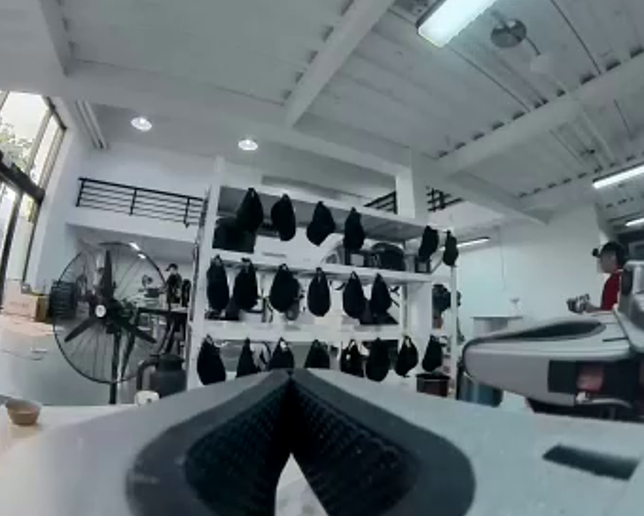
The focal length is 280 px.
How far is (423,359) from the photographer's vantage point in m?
2.02

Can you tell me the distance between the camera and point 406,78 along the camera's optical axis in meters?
2.00

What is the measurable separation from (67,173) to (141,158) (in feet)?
6.12

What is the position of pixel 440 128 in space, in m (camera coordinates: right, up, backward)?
(1.218, 1.273, -2.634)

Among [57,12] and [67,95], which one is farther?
[67,95]

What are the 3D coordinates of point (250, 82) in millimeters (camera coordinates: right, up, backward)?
(-563, 1451, -2050)

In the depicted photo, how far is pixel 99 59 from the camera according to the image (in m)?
1.56

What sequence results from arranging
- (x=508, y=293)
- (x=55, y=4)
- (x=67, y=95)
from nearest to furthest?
(x=55, y=4) → (x=67, y=95) → (x=508, y=293)

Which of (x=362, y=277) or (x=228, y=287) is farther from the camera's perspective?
(x=362, y=277)

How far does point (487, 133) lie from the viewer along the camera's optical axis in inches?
104.29

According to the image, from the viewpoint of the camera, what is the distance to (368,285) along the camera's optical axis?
1978 mm

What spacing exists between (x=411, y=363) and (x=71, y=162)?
7681mm

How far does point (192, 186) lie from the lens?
21.963 ft

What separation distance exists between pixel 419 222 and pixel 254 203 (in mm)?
1327

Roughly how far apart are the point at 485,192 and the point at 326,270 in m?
3.07

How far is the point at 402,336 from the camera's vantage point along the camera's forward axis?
6.570 ft

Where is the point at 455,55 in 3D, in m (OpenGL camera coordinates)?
(1.016, 1.428, -1.717)

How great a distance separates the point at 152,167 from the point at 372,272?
6735 millimetres

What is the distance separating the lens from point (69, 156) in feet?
15.65

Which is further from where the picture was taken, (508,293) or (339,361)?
(508,293)

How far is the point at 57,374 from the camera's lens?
1.97 meters

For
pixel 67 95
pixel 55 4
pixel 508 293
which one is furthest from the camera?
pixel 508 293

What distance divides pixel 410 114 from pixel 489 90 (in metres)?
0.74
